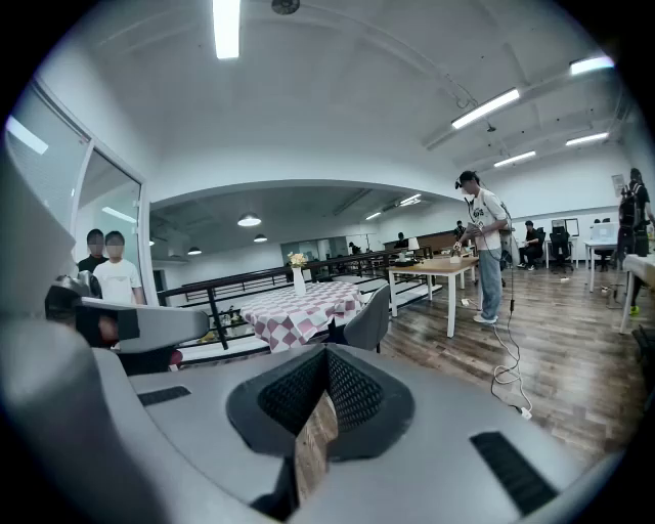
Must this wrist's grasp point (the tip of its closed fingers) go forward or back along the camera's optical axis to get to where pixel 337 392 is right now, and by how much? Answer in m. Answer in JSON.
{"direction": "back", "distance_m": 0.019}

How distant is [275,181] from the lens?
183.7 centimetres

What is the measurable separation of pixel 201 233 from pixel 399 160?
22.243 feet

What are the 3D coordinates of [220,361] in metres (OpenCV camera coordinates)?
(-1.318, 1.180, 1.485)

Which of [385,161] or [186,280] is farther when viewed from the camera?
[186,280]

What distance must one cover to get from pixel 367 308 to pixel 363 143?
3022mm

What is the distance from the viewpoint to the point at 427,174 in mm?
3062

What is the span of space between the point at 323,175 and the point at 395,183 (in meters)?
1.452

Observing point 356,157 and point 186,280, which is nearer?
point 356,157

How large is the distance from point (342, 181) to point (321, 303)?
198.8 cm

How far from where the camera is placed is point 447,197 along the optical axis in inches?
131.15

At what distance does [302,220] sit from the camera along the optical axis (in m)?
6.039

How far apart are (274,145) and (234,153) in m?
0.568

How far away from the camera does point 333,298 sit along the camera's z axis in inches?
41.33

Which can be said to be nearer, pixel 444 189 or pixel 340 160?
pixel 340 160

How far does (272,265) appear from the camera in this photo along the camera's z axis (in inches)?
231.83

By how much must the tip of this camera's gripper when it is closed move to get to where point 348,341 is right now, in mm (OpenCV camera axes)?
(111, 335, 635)

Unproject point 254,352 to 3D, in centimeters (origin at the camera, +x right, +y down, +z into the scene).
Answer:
(-94.2, 111.0, 171.1)

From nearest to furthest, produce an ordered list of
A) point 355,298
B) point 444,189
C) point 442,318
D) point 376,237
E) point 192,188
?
point 355,298 → point 192,188 → point 442,318 → point 444,189 → point 376,237

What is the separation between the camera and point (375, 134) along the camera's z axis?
2483mm

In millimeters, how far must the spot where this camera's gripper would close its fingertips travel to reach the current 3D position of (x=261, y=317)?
892

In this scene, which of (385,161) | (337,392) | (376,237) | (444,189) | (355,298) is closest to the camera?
(337,392)

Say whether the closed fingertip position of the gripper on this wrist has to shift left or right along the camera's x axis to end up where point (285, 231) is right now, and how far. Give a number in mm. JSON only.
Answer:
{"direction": "left", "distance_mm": 1665}

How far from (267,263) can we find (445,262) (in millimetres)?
5668

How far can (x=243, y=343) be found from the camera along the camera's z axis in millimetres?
1840

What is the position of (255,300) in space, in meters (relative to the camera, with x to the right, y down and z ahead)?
(-0.655, 0.313, 1.299)

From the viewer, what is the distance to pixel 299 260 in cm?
126.9
